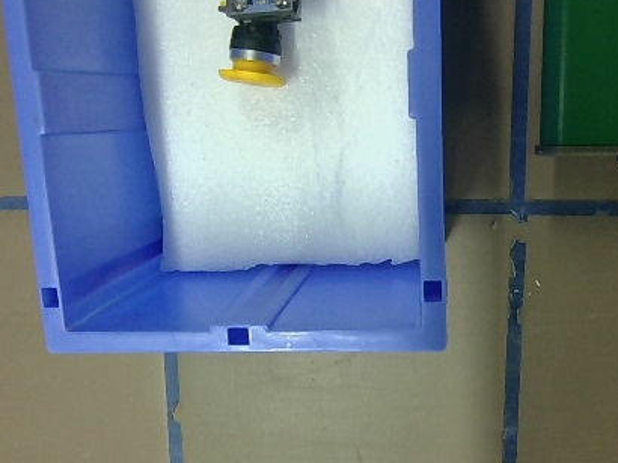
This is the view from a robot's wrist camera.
**Question:** How far are the surface at (226, 166) and the surface at (18, 297) from each other? Measure in millimeters. Number only.
**Answer:** 197

**Question:** How far are the surface at (486, 130) and the surface at (421, 180) from each other? Measure in millimeters. Number only.
**Answer:** 143

**Question:** How far are the surface at (430, 26) and the surface at (612, 211) from each other? Measure in millimeters. Number only.
**Answer:** 206

**Question:** Estimate how far from the lens the surface at (612, 211) is. Measure in millimeters. Number only.
**Answer:** 431

